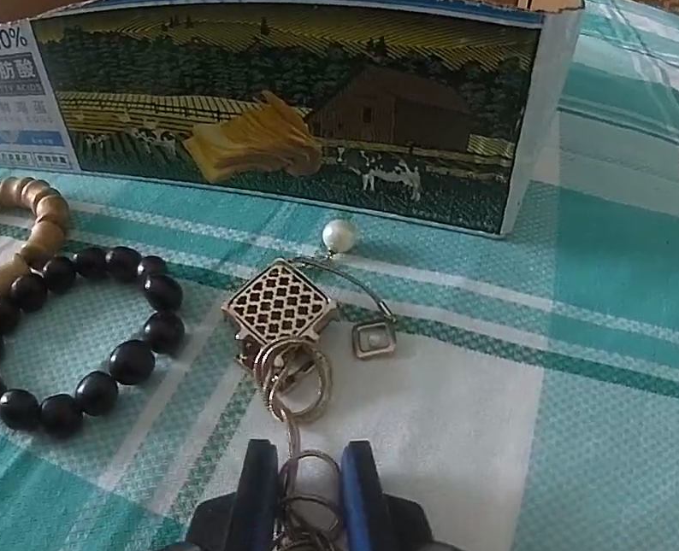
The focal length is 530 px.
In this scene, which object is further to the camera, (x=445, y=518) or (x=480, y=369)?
(x=480, y=369)

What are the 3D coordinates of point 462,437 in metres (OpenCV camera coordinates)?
(0.033, 0.042, 0.131)

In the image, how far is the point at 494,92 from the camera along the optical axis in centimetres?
14.7

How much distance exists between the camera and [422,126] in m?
0.16

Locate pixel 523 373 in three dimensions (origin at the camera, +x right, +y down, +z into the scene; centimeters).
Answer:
(5.4, 2.8, 14.6)

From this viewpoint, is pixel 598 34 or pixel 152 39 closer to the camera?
pixel 152 39

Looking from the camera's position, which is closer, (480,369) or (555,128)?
(480,369)

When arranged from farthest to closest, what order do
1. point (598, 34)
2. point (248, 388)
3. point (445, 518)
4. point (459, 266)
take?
point (598, 34) → point (459, 266) → point (248, 388) → point (445, 518)

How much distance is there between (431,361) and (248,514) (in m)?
0.08

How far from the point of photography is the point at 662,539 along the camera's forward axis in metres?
0.11

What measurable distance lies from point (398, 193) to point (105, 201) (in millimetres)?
119

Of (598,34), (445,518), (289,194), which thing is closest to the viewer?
(445,518)

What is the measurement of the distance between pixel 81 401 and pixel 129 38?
0.12m

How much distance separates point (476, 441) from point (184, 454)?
7.7cm

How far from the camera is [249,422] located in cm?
13.4

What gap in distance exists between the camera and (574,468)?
124 millimetres

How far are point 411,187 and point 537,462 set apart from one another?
0.329 ft

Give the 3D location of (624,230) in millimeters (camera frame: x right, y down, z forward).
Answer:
(117, -20, 193)

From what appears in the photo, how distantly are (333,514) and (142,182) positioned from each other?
16.2cm

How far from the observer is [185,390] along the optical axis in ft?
0.46

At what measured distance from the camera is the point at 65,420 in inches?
4.92

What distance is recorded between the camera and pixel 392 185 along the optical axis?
18.3 cm

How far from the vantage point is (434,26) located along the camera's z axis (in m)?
0.14
